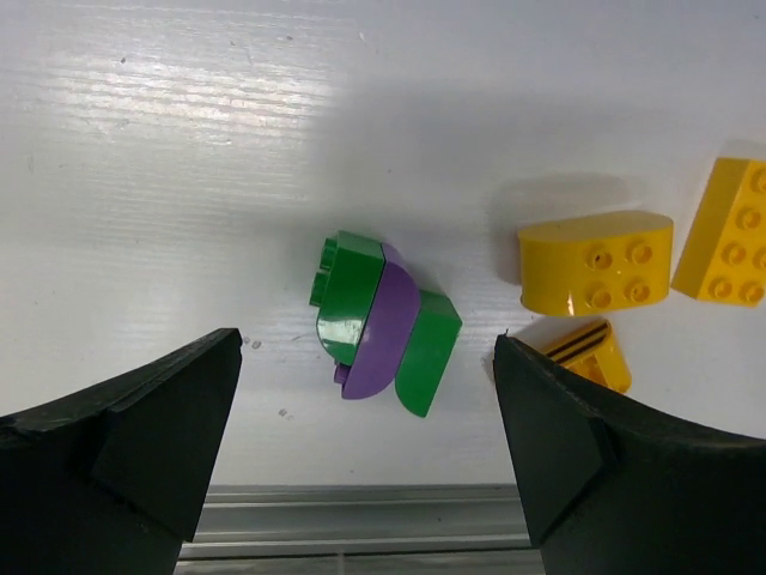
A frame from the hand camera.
<question>If I draw an arrow from the gripper to the yellow brick at (722, 266), does it point left or right? Answer in JSON.</question>
<answer>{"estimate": "right"}</answer>
<question>Viewing this photo the right way up, on which side of the yellow brick at (722, 266) does the green end brick at (437, 324) appear: right or left? Answer in JSON.</question>
<answer>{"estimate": "left"}</answer>
